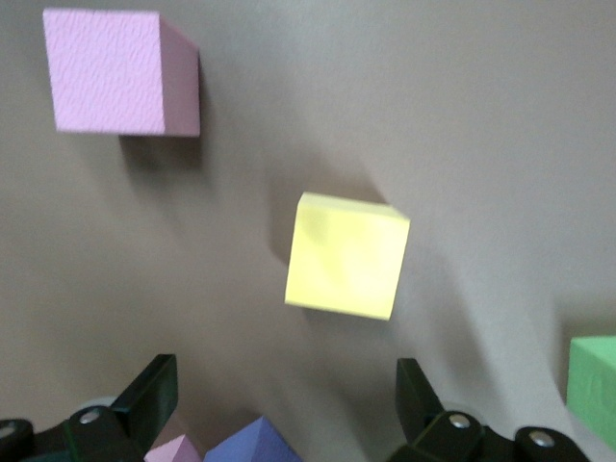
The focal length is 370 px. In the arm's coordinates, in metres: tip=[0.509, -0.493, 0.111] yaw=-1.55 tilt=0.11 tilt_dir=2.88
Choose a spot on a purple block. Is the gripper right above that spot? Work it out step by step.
Purple block: pixel (257, 443)
Where the gripper would land: (302, 286)
Offset right in the picture ≈ -0.034 m
Offset up in the picture ≈ -0.111 m
Picture right, in the arm's axes = (cos(yaw), sin(yaw)) = (cos(-1.55), sin(-1.55)) = (0.021, -1.000)
Picture up, in the arm's axes = (-sin(yaw), cos(yaw)) = (1.000, 0.021)
Move = offset right × picture right + offset up × picture up = -0.034 × (0.021, -1.000) + (-0.111) × (1.000, 0.021) = (-0.112, 0.032) m
Target = tip + move = (0.509, -0.493) + (-0.112, 0.032) = (0.397, -0.461) m
Length of the move = √((-0.112)² + 0.032²) = 0.116 m
Lined up (within 0.02 m)? 0.116 ≥ 0.02, so no
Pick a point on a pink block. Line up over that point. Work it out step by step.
Pink block: pixel (125, 69)
Where the gripper would land: (302, 286)
Offset right in the picture ≈ -0.085 m
Offset up in the picture ≈ 0.143 m
Picture right, in the arm's axes = (cos(yaw), sin(yaw)) = (cos(-1.55), sin(-1.55)) = (0.021, -1.000)
Picture up, in the arm's axes = (-sin(yaw), cos(yaw)) = (1.000, 0.021)
Move = offset right × picture right + offset up × picture up = -0.085 × (0.021, -1.000) + 0.143 × (1.000, 0.021) = (0.141, 0.088) m
Target = tip + move = (0.509, -0.493) + (0.141, 0.088) = (0.650, -0.405) m
Length of the move = √(0.141² + 0.088²) = 0.166 m
Lined up before moving (within 0.02 m)? 0.166 ≥ 0.02, so no
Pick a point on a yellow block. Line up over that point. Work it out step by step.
Yellow block: pixel (349, 243)
Where the gripper would land: (302, 286)
Offset right in the picture ≈ 0.032 m
Offset up in the picture ≈ 0.047 m
Picture right, in the arm's axes = (cos(yaw), sin(yaw)) = (cos(-1.55), sin(-1.55)) = (0.021, -1.000)
Picture up, in the arm's axes = (-sin(yaw), cos(yaw)) = (1.000, 0.021)
Move = offset right × picture right + offset up × picture up = 0.032 × (0.021, -1.000) + 0.047 × (1.000, 0.021) = (0.048, -0.031) m
Target = tip + move = (0.509, -0.493) + (0.048, -0.031) = (0.557, -0.524) m
Length of the move = √(0.048² + (-0.031)²) = 0.057 m
Lined up before moving (within 0.02 m)? 0.057 ≥ 0.02, so no
